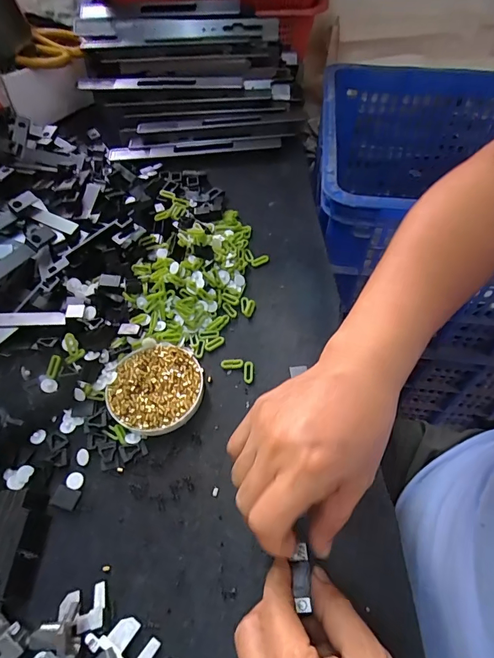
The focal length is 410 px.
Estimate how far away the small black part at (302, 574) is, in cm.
23.5
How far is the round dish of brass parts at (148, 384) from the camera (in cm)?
32.9
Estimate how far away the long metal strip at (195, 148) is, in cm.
53.2
